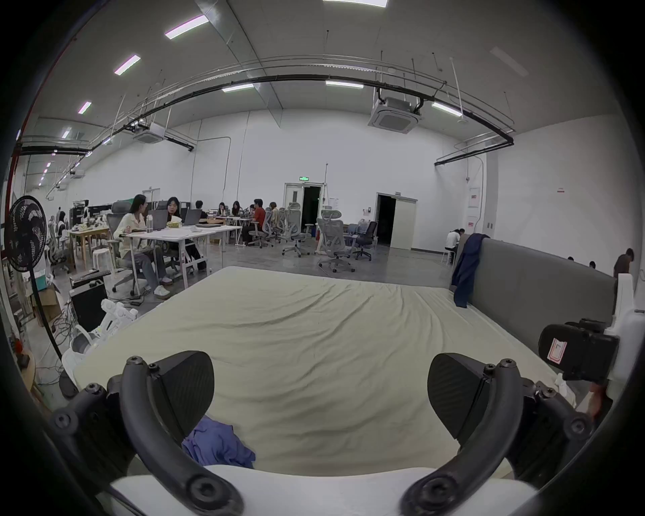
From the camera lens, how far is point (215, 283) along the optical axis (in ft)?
3.769

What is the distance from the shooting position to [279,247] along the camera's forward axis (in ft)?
16.726

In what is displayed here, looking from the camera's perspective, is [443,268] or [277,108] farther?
[277,108]

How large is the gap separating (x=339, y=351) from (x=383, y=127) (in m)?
4.792

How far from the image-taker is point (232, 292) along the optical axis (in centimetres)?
105.6

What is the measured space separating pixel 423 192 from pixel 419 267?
3964 mm

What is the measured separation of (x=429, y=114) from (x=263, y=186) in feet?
22.859

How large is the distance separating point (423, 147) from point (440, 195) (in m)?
2.116

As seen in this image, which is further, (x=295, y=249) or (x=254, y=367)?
(x=295, y=249)

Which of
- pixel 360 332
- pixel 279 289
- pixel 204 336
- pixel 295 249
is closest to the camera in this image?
pixel 204 336

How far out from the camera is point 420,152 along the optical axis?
20.941 ft

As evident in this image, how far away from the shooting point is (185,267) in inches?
53.34

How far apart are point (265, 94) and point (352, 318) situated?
270.02 inches

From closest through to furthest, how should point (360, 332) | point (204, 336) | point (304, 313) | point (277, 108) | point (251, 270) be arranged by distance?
point (204, 336) → point (360, 332) → point (304, 313) → point (251, 270) → point (277, 108)

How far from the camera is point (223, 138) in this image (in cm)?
649.0

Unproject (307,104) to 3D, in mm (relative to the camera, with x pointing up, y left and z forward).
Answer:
(6004, 596, 5834)

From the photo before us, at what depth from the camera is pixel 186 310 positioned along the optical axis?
0.766 meters

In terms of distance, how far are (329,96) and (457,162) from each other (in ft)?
19.407

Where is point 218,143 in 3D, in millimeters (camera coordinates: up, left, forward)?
(5017, 4531, 6533)

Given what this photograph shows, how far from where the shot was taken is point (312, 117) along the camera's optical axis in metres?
6.274

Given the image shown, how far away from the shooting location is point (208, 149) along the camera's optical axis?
21.612 ft

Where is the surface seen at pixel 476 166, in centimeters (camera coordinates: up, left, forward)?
(386.3, -642.8, 564.7)

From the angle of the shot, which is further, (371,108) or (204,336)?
(371,108)
